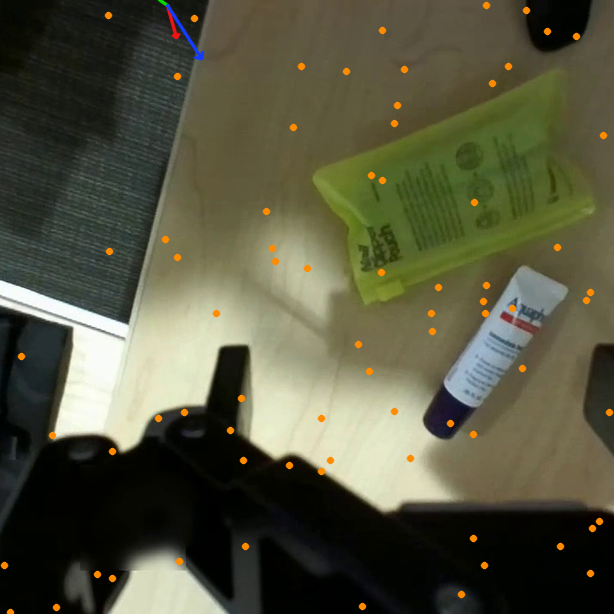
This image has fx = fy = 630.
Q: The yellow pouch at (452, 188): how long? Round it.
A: About 8cm.
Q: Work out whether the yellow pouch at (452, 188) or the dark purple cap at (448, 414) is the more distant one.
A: The dark purple cap.
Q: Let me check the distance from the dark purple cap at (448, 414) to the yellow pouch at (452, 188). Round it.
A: About 10cm.
